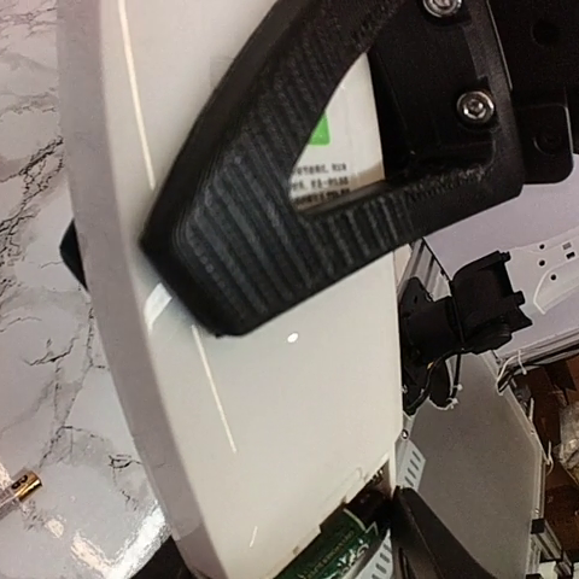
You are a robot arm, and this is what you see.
the battery at (6, 499) forward offset from the jaw tips along the gripper's pointing direction - 2.9 centimetres
the battery at (6, 499) left or right of hand - left
the battery at (6, 499) up/down offset (gripper frame) - down: 6.4 centimetres
